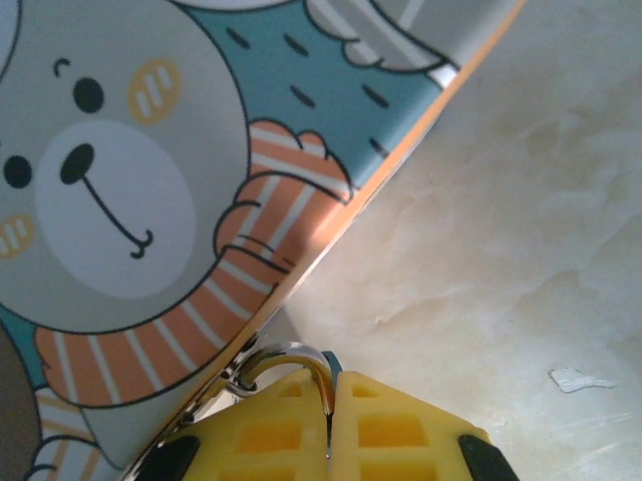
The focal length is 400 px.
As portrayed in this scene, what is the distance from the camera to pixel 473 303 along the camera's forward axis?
0.112 m

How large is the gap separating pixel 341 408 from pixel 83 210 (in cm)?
5.3

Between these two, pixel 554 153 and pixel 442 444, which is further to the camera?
pixel 554 153

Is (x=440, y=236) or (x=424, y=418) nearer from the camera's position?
(x=424, y=418)

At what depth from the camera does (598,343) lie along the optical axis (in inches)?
4.23

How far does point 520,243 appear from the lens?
0.358 feet

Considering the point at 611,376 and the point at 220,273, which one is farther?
the point at 611,376

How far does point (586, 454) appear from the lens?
0.110 meters

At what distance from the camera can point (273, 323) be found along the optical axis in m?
0.121

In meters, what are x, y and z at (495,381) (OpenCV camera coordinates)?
(0.050, 0.039, 0.112)

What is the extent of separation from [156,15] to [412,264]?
3.49 inches

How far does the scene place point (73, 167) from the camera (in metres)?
0.047

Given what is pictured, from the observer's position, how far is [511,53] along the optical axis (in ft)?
0.349

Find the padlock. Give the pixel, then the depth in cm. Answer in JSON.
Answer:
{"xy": [323, 377], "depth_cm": 8.6}

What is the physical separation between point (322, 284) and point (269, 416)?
0.052 metres

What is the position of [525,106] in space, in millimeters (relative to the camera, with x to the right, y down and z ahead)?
(56, -38, 107)

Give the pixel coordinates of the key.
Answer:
(288, 358)

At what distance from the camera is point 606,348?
107 mm
